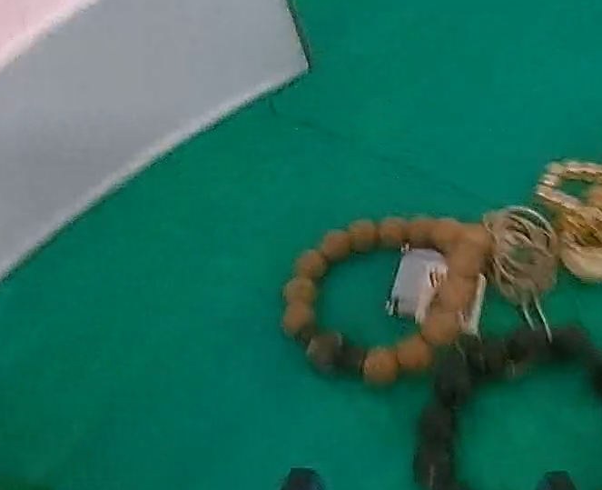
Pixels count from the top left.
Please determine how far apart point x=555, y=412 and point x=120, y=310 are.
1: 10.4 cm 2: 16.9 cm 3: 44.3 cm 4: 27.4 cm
2
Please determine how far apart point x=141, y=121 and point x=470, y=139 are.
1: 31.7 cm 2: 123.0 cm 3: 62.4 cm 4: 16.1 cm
4
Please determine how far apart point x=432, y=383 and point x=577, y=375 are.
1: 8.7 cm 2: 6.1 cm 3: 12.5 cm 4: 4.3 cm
4
